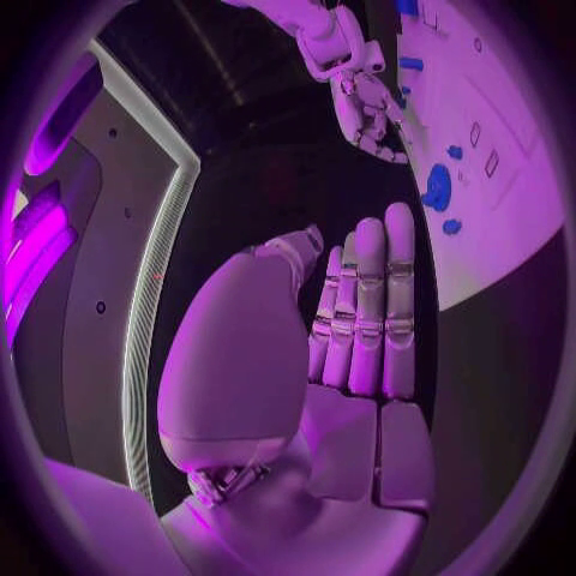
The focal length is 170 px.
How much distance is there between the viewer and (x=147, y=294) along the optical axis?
39.36 inches

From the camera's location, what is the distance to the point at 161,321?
100.7 cm

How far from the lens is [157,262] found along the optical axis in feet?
3.59

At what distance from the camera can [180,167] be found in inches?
52.82

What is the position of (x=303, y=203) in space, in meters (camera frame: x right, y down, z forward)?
(0.063, -0.343, 0.776)

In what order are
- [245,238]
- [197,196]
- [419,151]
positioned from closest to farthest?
[419,151]
[245,238]
[197,196]

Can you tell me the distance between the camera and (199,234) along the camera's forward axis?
1.06 m

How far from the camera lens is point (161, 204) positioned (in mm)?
1186

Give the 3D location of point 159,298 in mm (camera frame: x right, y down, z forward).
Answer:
(-1073, 65, 1069)

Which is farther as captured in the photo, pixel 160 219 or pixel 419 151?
pixel 160 219

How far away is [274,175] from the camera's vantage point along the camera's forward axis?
91.1 centimetres

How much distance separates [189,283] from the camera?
3.176ft

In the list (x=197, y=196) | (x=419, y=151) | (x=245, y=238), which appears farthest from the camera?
(x=197, y=196)

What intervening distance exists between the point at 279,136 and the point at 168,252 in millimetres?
1190

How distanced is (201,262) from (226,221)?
0.27m

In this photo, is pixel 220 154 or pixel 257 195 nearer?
pixel 257 195

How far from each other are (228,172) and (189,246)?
57.5 centimetres

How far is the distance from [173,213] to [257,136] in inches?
37.50

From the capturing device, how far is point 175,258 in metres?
1.13

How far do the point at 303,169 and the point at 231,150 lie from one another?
896 mm

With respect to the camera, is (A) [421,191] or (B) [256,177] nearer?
(A) [421,191]

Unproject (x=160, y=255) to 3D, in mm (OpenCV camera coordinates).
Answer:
(-1114, -228, 1116)

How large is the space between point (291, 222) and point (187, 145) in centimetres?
168.2
